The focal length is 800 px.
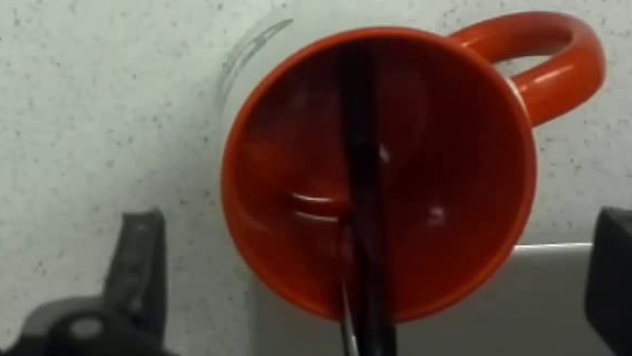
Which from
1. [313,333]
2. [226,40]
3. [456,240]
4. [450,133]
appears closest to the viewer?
[456,240]

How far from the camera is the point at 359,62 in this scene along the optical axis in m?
0.28

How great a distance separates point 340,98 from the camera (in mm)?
285

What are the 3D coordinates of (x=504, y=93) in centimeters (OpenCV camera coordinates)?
(4.7, -2.2, 21.2)

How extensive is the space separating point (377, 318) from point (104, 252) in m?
0.14

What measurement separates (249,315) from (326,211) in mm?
59

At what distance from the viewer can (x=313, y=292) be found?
0.767 ft

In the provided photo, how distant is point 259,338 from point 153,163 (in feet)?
0.28

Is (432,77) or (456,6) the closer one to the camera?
(432,77)

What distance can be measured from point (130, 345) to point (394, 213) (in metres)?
0.17

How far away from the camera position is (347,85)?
0.28 m

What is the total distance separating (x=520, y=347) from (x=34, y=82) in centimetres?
21.2

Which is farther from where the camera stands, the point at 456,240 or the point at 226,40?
the point at 226,40

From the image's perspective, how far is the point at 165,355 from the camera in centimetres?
10.7

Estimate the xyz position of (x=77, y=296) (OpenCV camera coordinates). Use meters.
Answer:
(-0.097, 0.048, 0.318)

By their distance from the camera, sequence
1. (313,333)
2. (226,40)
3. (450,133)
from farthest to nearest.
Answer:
(313,333), (226,40), (450,133)

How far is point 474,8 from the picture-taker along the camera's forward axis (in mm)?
304

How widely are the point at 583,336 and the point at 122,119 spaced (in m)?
0.20

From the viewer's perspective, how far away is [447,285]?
22.8 centimetres

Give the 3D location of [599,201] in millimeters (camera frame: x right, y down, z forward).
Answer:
(110, 9, 332)

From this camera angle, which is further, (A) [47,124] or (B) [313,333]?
(B) [313,333]

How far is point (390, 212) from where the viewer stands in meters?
0.28

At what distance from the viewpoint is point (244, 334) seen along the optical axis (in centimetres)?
33.2
